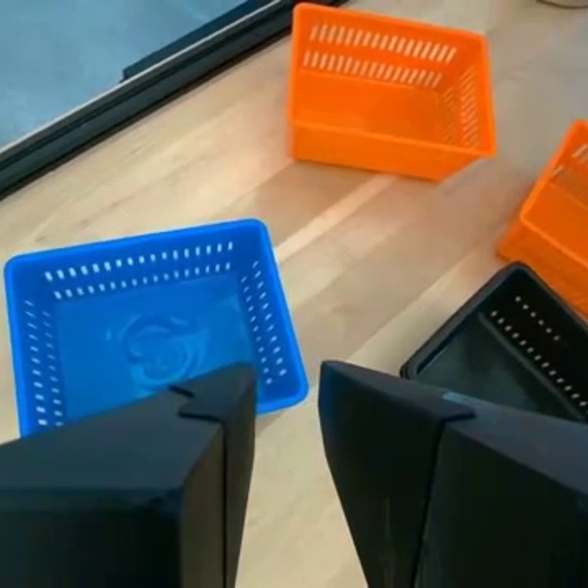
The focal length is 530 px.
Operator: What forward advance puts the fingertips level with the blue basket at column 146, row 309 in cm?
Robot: approximately 24.5 centimetres
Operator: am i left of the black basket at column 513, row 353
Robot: yes
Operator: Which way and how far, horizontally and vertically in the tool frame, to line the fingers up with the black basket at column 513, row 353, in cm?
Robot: 19.2 centimetres to the right / 11.6 centimetres down
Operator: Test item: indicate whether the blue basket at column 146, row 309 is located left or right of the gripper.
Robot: left
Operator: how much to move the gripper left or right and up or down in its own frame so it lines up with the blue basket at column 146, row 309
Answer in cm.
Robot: 7.6 centimetres to the left / 7.7 centimetres down
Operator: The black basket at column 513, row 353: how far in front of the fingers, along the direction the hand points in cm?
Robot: approximately 25.7 centimetres
